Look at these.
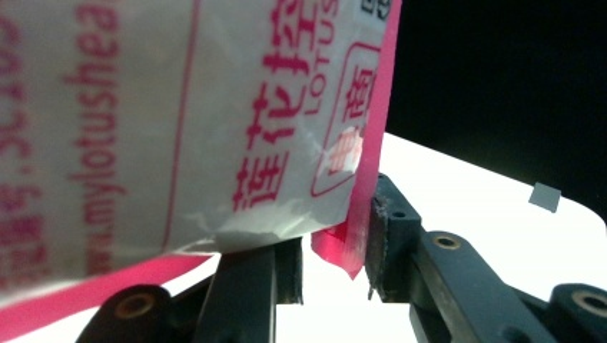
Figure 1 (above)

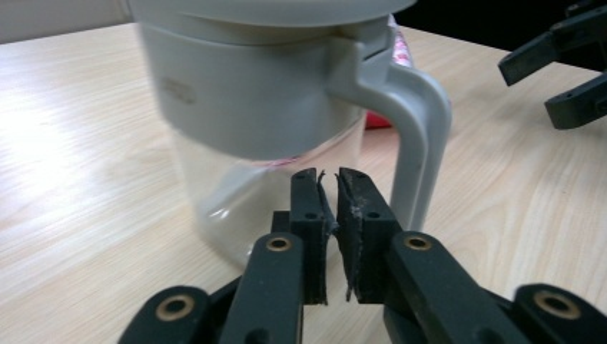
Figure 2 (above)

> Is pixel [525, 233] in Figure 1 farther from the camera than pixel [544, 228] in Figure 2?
yes
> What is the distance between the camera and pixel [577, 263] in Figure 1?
about 8.0 in
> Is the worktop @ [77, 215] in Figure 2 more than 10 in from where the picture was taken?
no
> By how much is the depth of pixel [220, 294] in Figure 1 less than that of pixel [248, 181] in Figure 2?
5.5 in
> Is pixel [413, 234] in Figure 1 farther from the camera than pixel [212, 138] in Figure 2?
no
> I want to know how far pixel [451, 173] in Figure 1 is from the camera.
about 11.4 in
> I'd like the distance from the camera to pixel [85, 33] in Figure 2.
about 16.2 in
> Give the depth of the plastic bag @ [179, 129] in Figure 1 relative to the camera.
about 1.6 in
